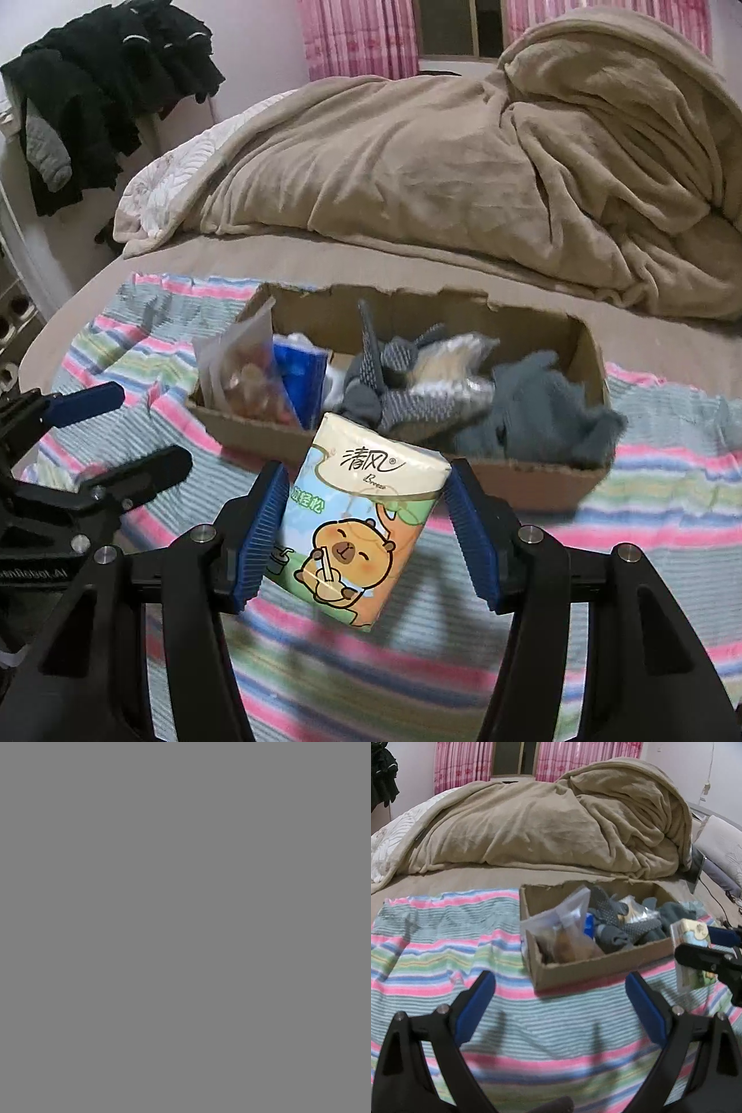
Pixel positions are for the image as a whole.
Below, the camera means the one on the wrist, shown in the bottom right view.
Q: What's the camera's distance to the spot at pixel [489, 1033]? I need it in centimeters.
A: 13.4 cm
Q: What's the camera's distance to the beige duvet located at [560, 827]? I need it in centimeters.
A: 38.7 cm
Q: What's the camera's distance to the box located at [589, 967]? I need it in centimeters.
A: 16.7 cm
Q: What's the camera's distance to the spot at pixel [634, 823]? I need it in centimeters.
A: 40.5 cm
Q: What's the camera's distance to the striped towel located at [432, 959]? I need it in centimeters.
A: 19.8 cm
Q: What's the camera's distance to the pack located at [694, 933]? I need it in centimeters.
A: 11.9 cm
